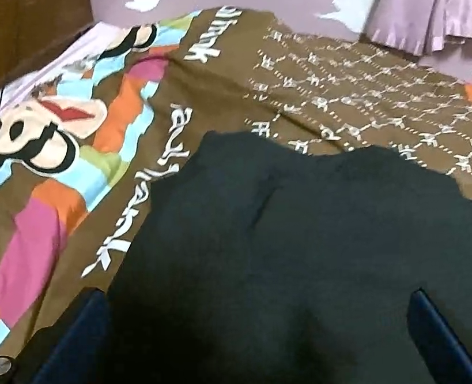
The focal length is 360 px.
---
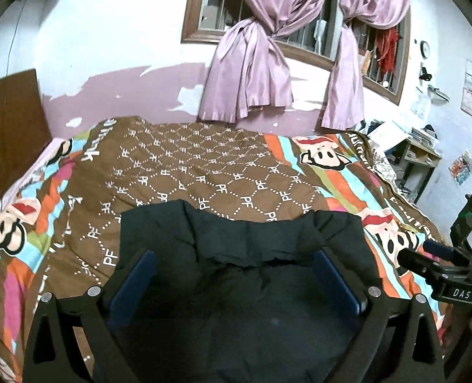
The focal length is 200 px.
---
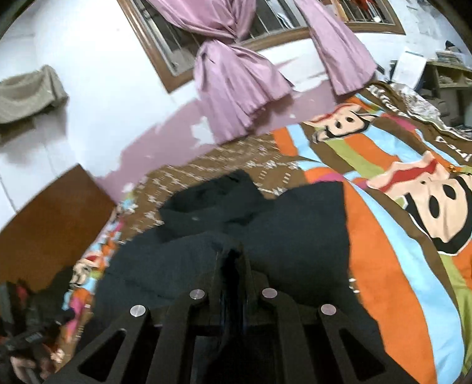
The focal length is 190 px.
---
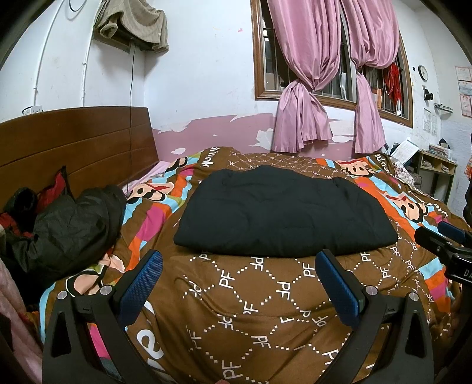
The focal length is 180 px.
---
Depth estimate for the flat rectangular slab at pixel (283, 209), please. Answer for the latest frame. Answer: Estimated at 350 millimeters.
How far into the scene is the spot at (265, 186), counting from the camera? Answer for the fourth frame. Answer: The depth is 415 millimeters.
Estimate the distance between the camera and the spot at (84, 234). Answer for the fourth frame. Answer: Roughly 291 millimeters.
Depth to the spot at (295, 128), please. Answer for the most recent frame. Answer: I'd estimate 1222 millimeters.
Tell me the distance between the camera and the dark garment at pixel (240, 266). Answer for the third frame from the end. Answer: 295 millimeters from the camera.
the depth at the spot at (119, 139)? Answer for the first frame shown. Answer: The camera is 568 millimeters from the spot at (119, 139).
